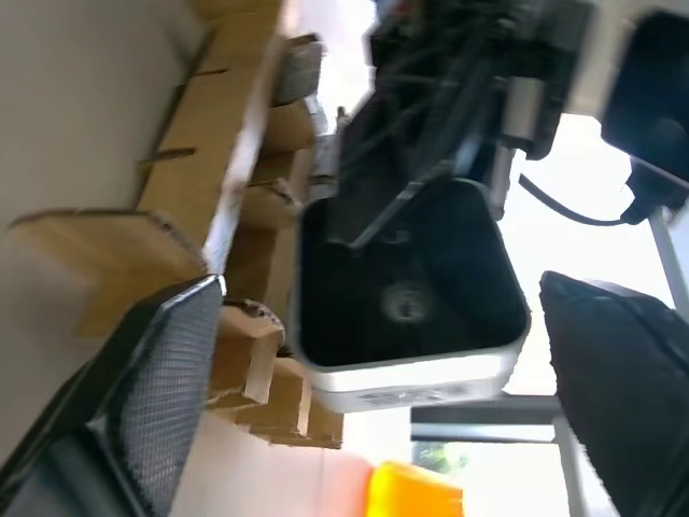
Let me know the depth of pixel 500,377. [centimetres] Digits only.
10.0

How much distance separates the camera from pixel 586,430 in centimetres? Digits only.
7.8

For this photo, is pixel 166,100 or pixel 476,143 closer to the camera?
pixel 476,143

